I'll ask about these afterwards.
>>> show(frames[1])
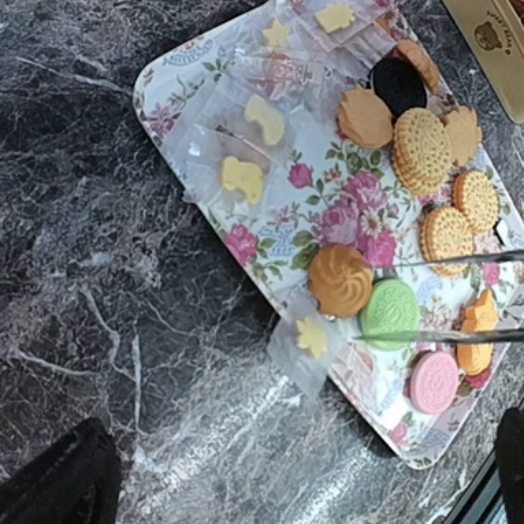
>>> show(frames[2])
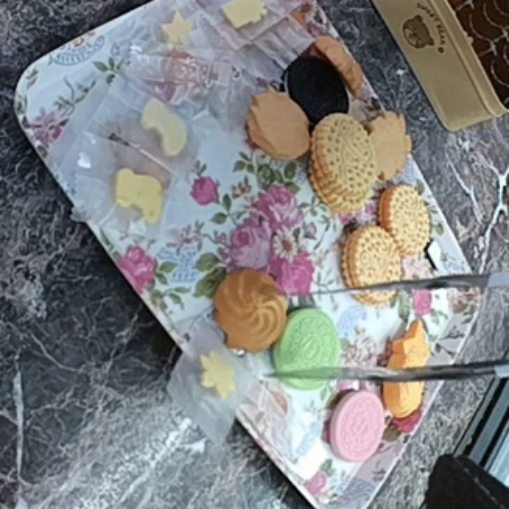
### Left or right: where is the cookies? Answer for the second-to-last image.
Right.

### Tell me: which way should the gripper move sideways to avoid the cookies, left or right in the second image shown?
Left.

